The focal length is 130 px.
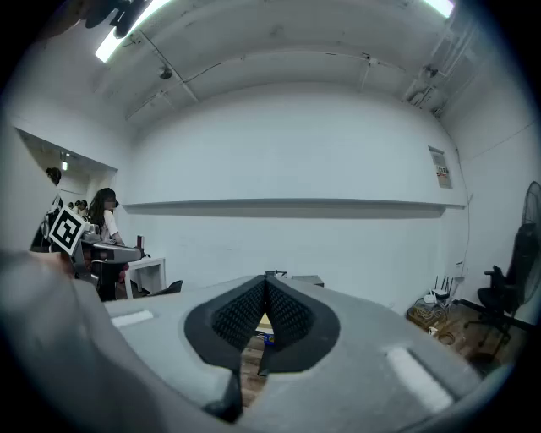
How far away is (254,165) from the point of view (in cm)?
113.0

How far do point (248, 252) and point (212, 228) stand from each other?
1.556ft

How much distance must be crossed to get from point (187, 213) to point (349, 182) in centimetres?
176.7

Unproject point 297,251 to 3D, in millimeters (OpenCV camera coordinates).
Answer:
(250, 340, 1159)

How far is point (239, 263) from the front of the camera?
4.043 ft

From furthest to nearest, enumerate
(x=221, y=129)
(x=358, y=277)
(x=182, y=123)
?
1. (x=182, y=123)
2. (x=221, y=129)
3. (x=358, y=277)

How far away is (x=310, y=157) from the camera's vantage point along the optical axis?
1057mm

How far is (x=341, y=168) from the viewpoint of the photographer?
100.7 centimetres

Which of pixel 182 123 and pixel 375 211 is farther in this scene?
pixel 182 123

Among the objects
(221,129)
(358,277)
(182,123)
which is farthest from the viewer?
(182,123)

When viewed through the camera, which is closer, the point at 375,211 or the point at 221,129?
the point at 375,211

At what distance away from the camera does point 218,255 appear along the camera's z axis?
127.9cm

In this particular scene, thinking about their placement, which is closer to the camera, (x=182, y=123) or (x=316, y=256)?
(x=316, y=256)

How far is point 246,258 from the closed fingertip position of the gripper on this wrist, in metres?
1.21

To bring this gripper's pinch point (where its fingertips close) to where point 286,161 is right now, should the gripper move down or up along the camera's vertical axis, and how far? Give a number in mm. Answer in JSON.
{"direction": "up", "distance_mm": 531}

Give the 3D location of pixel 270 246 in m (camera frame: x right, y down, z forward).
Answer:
(0.004, 0.299, 1.202)

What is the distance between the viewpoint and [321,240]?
113.3 cm

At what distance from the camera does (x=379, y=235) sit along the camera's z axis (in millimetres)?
1042

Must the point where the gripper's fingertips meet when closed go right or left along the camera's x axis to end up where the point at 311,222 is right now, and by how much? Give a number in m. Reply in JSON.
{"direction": "right", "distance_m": 0.392}

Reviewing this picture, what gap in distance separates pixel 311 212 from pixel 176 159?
1709 mm

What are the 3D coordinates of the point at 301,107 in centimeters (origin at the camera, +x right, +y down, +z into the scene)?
(33.3, -116.2, 111.8)

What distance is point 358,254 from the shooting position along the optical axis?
1.06 m

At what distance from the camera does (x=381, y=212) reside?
1.06 m

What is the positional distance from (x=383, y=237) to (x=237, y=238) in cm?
149.6

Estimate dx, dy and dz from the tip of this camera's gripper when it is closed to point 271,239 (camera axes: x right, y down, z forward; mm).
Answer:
(19, 181, 1101)

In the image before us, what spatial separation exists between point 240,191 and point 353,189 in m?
1.00

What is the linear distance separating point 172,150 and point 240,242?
4.969ft
